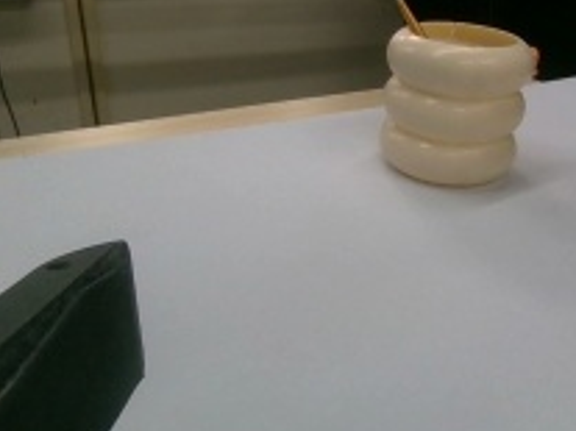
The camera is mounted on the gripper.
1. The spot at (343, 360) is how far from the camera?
approximately 0.268 m
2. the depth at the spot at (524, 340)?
approximately 0.278 m
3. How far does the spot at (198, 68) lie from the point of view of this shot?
approximately 1.692 m
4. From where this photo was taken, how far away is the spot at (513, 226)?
approximately 0.375 m
